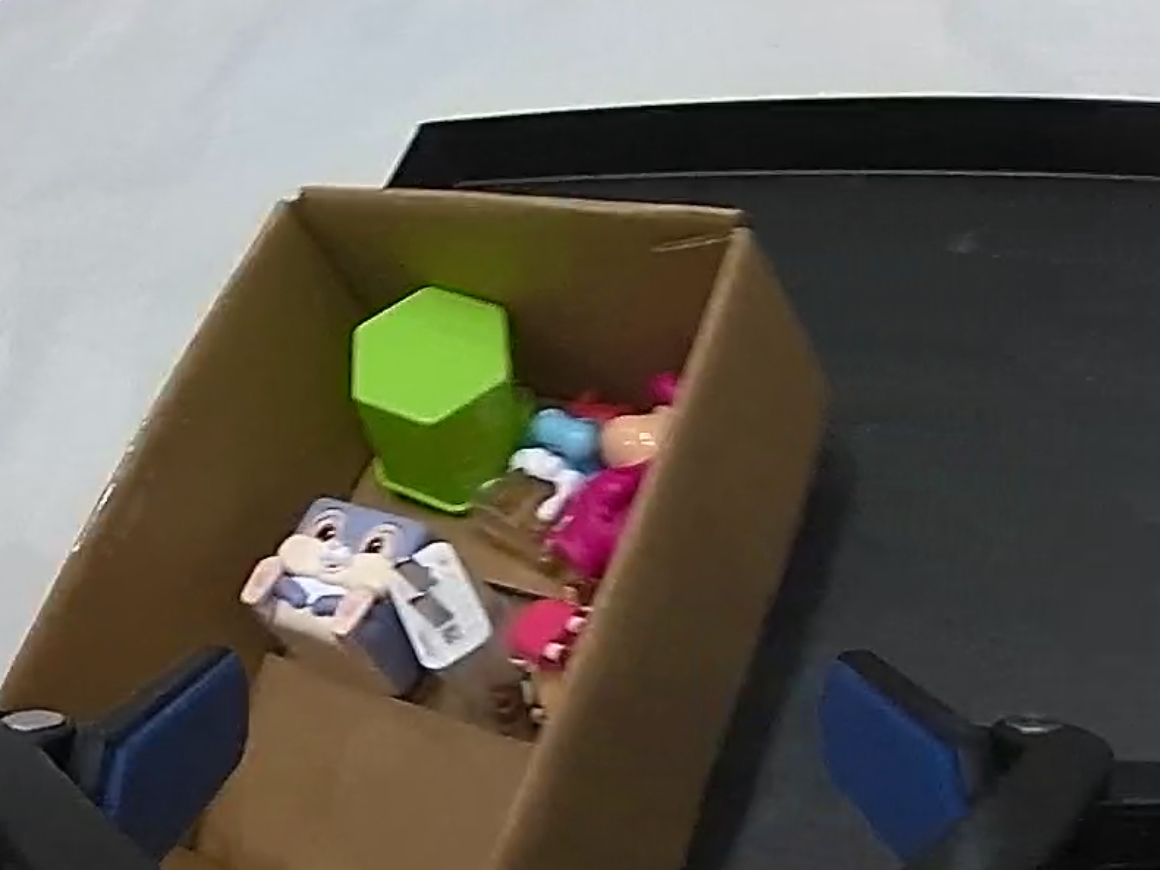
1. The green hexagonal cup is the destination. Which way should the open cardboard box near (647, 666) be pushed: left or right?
left
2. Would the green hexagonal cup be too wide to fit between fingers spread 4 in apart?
no
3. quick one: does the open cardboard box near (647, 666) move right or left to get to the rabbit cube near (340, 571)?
left
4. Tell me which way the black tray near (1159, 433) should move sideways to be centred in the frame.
left
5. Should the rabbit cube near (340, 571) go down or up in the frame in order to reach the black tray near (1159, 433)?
up
